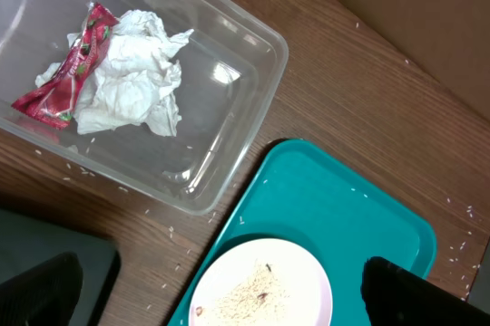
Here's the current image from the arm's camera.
Gust hitting the red wrapper on its outward-facing side: would it move left or right in the photo? Right
Is the red wrapper closest to the left or right edge of the photo? Left
